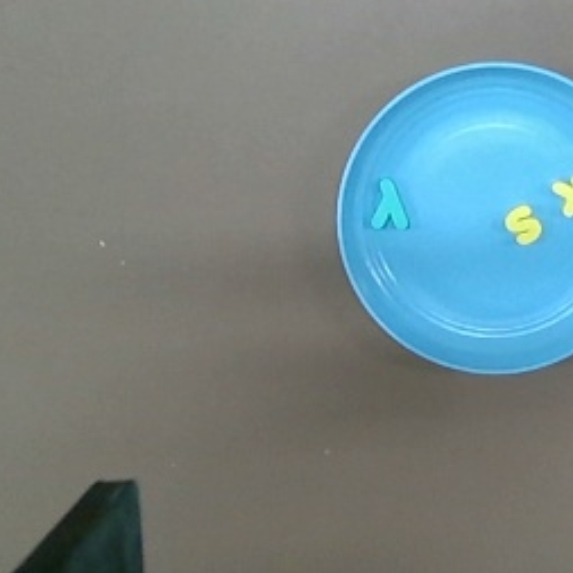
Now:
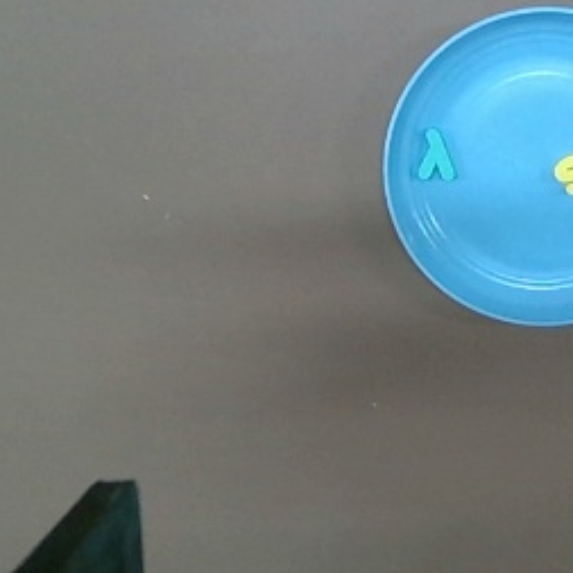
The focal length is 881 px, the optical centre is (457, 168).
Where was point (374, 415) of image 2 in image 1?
[327, 461]
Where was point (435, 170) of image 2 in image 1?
[389, 220]
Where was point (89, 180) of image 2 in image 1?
[46, 225]
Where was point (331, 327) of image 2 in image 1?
[285, 373]
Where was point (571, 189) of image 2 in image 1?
[522, 238]
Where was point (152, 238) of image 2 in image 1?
[109, 284]
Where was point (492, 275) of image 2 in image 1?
[444, 322]
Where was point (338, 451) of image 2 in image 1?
[291, 498]
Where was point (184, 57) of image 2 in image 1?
[143, 106]
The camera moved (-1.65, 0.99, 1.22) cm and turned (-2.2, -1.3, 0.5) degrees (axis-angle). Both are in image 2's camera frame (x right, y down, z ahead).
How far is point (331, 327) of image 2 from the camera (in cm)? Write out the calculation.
Same point in image 1: (285, 373)
Lens distortion: small
Without the rotation = (285, 373) rotated by (2.2, 1.3, -0.5) degrees = (309, 338)
Disparity in x = 309 − 331 = -22 px
Pixels from centre = 309 − 457 = -148 px
Depth = (focal length × move right − pixels from centre × move ahead) / disparity = (881 × (-1.65) − (-148) × 1.22) / (-22) = (-1453.65 − (-180.56)) / (-22) = -1273.09 / (-22) = 57.9 cm
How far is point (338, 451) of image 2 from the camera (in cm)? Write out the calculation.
Same point in image 1: (291, 498)
Lens distortion: small
Without the rotation = (291, 498) rotated by (2.2, 1.3, -0.5) degrees = (316, 460)
Disparity in x = 316 − 338 = -22 px
Pixels from centre = 316 − 457 = -141 px
Depth = (focal length × move right − pixels from centre × move ahead) / disparity = (881 × (-1.65) − (-141) × 1.22) / (-22) = (-1453.65 − (-172.02)) / (-22) = -1281.63 / (-22) = 58.3 cm
